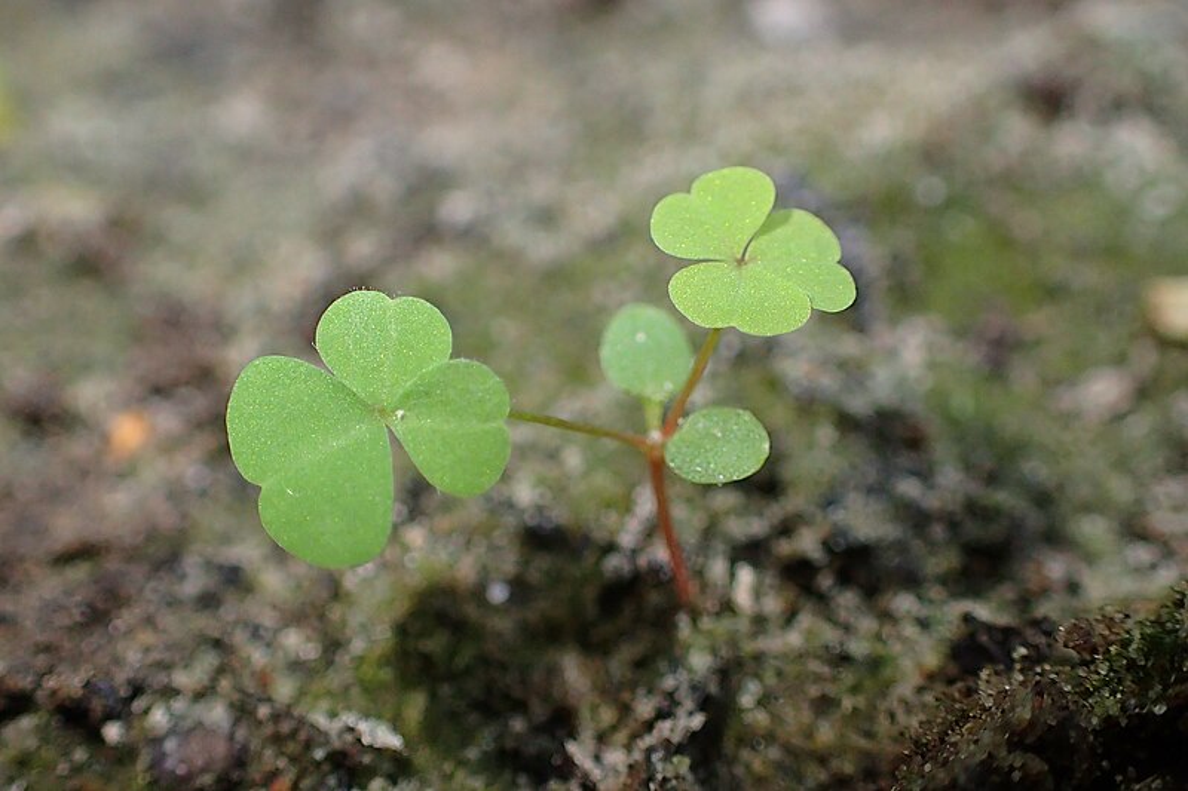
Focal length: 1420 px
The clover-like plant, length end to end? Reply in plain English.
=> I'd guess 2.0 cm.
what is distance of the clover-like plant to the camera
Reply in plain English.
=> It's 4.5 cm away.
